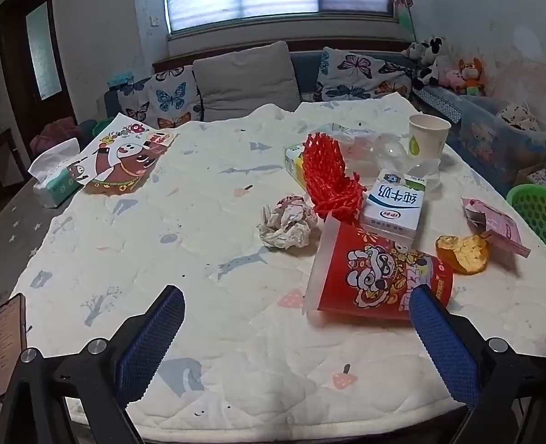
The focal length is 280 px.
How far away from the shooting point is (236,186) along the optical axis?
433 millimetres

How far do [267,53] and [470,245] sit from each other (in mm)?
1600

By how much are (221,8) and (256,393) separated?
268.8cm

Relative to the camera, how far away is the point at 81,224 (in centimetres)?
40.8

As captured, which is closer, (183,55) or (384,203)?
(384,203)

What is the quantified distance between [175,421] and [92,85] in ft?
7.718

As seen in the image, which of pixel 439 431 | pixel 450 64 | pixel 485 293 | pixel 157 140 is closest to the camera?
pixel 439 431

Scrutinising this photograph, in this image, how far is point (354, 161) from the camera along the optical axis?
381 millimetres

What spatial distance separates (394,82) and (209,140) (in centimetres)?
139.3

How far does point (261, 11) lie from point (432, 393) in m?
2.667

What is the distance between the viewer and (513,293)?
21.1 centimetres

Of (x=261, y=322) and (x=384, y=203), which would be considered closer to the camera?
(x=261, y=322)

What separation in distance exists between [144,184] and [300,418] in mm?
458

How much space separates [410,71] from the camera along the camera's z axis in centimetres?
145.3

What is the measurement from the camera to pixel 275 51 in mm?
1450

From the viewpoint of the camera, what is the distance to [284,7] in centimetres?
192.9

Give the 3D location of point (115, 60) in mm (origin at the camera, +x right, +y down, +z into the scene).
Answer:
(-1196, -1164, 1584)

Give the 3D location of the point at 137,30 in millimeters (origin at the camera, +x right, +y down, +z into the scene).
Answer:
(-991, -1324, 1475)

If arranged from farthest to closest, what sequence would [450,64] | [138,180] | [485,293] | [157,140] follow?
[450,64]
[157,140]
[138,180]
[485,293]

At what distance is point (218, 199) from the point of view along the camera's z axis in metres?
0.412

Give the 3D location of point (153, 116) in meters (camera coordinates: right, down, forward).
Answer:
(-0.752, -0.645, 1.547)

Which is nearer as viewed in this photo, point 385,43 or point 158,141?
point 158,141

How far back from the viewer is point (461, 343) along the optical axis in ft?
0.208
